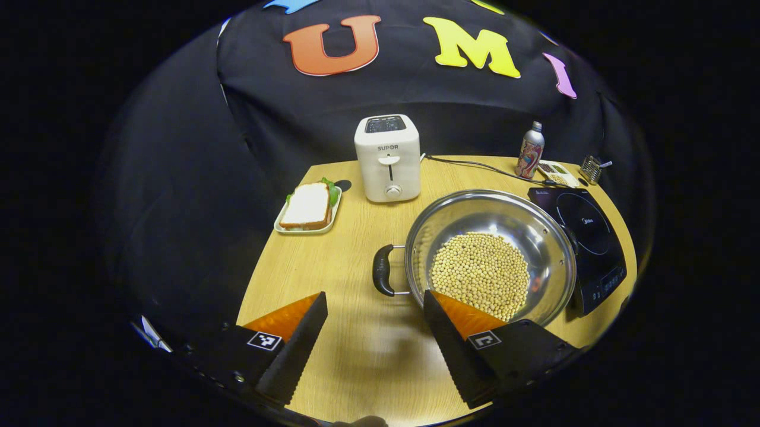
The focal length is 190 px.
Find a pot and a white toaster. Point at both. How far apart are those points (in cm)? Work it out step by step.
Pot: at (484, 211), depth ≈ 29.1 cm
White toaster: at (386, 138), depth ≈ 30.1 cm
Gap in the image plane ≈ 22.0 cm
Depth gap = 30.1 - 29.1 = 1.0 cm
Distance = sqrt(gap in the image plane^2 + depth gap^2) = sqrt(22.0^2 + 1.0^2) = 22.0 cm
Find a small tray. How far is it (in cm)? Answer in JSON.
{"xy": [281, 230], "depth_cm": 36.2}
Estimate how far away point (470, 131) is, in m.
0.515
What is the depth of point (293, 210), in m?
0.361
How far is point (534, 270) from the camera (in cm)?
21.9
